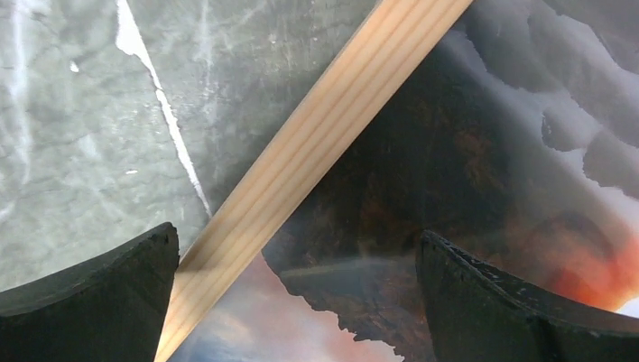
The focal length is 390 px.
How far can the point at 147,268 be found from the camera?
0.386 feet

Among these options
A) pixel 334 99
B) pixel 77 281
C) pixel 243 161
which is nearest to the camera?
pixel 77 281

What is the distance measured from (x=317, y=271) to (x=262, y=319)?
3.6cm

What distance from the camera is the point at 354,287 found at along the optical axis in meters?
0.171

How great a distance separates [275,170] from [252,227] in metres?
0.024

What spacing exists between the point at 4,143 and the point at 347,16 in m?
0.147

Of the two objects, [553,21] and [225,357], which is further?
[225,357]

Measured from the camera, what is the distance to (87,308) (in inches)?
3.41

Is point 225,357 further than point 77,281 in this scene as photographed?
Yes

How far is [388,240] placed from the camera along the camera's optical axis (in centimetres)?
16.3

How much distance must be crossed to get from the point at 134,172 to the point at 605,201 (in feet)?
0.625

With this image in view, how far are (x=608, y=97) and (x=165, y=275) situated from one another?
6.67 inches

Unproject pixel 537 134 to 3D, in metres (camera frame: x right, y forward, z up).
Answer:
(0.082, 0.147, 0.017)

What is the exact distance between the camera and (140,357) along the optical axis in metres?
0.113

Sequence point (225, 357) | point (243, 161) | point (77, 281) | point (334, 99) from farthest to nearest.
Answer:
point (225, 357)
point (243, 161)
point (334, 99)
point (77, 281)

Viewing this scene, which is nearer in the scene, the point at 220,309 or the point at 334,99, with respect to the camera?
the point at 334,99

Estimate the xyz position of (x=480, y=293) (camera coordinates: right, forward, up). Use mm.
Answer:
(40, 95, -28)

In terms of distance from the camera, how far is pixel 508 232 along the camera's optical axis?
15.8 cm

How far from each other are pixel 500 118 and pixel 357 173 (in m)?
0.057

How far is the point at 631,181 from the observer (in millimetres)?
149

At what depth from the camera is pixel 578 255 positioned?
15.9 cm

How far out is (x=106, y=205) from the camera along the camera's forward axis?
16.7 cm

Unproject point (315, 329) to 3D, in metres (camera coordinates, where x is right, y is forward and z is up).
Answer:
(-0.002, 0.179, -0.069)
